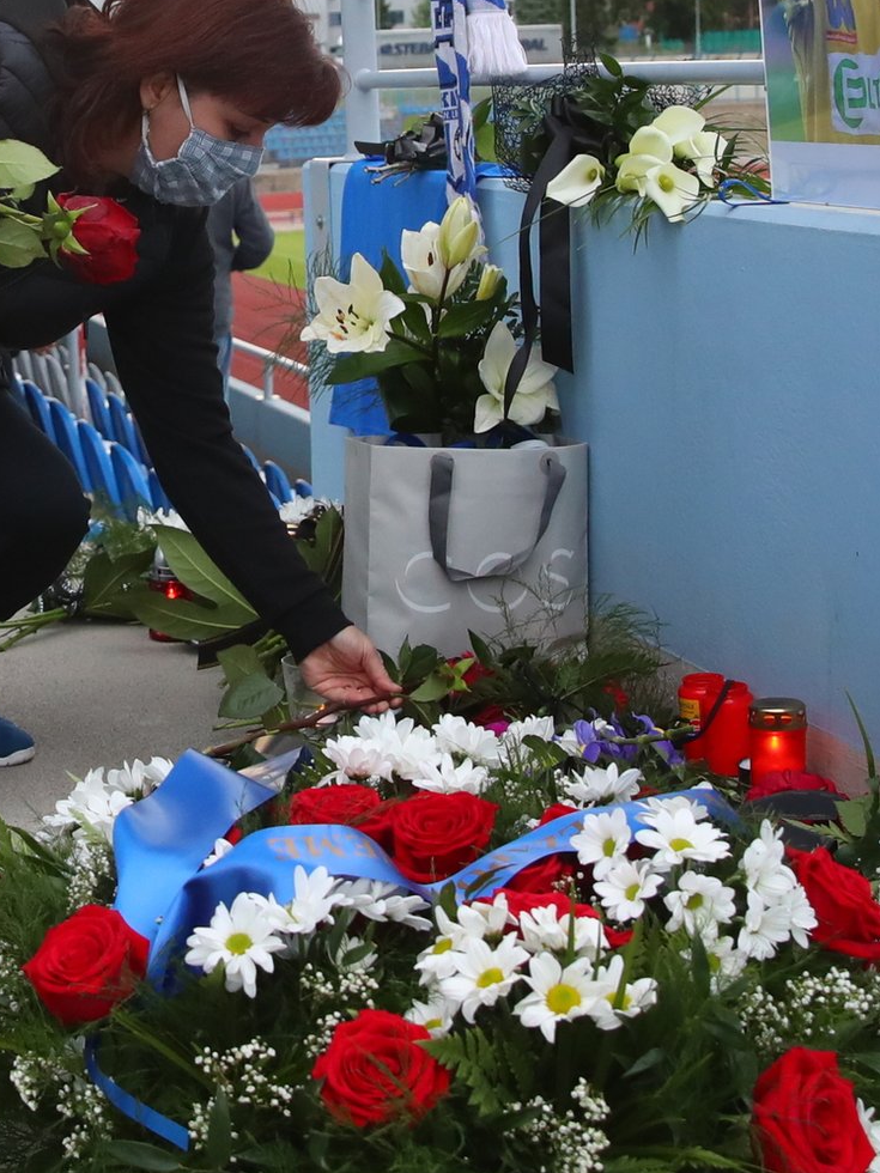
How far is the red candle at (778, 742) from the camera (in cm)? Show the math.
Edge pixels: (758, 699), (758, 783)
Real span ≈ 11.9 cm
Span in the image = 783 - 699 = 84 px
Focal length ≈ 1930 px
Distance from the camera = focal length · real span / span in the image = 1930 · 11.9 / 84 = 273.4 cm
